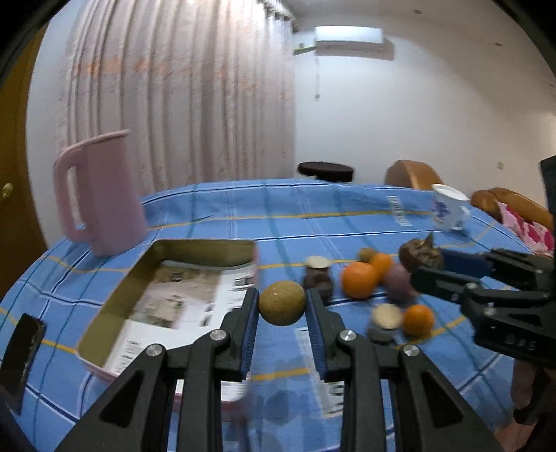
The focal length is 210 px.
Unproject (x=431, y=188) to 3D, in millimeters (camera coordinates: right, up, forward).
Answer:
(1005, 337, 1136)

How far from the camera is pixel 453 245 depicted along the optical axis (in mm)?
345

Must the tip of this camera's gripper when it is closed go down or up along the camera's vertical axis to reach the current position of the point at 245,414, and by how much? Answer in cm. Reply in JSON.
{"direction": "down", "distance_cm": 8.5}

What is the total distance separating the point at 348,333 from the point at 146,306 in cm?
23.0

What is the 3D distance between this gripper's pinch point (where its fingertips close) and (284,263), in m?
0.170

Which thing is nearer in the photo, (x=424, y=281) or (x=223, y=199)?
(x=424, y=281)

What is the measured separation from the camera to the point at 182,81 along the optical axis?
0.891m

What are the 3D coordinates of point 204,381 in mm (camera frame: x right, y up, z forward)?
(-24, -44, 53)

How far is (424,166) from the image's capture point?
50.54 inches

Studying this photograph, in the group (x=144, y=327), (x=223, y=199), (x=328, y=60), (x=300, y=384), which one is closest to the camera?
(x=300, y=384)

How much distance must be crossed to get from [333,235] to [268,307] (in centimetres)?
29.2

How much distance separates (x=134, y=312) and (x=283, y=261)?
0.696ft

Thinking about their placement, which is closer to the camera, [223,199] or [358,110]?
[223,199]

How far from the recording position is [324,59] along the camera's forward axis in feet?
6.195

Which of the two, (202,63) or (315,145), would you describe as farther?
(315,145)

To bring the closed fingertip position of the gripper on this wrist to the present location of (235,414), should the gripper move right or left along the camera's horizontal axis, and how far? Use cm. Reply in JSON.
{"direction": "left", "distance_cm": 2.9}

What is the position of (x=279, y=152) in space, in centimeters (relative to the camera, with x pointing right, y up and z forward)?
(-0.6, 97.6, 225.0)

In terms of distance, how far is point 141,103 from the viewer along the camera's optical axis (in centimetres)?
70.7

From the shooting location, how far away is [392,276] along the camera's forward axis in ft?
0.719

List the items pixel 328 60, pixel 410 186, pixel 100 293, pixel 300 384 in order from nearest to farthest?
pixel 300 384, pixel 100 293, pixel 410 186, pixel 328 60

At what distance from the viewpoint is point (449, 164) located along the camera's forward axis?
1.898m

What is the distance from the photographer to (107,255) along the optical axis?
0.294 m

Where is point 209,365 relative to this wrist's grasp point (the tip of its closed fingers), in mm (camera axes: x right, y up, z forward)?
(-24, -8, -70)

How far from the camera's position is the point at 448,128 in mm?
1710

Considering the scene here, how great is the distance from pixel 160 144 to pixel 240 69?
0.947 m

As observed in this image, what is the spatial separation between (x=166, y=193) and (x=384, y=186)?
53.6 centimetres

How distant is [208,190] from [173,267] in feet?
0.737
